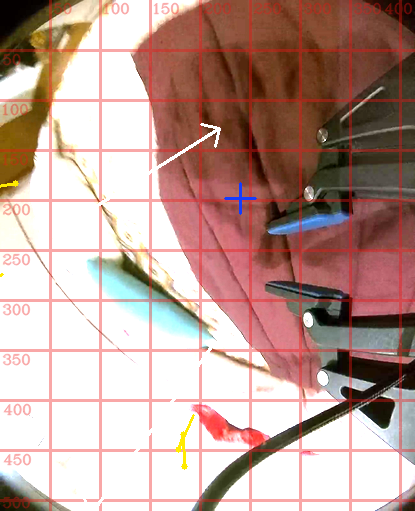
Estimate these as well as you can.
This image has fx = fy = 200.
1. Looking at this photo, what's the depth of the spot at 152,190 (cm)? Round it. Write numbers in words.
Thirty-one centimetres.
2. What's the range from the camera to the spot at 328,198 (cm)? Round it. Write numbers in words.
Seven centimetres.
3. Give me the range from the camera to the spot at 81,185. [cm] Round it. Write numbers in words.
Thirty-eight centimetres.
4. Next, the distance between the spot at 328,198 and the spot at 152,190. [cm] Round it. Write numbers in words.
Thirty-one centimetres.
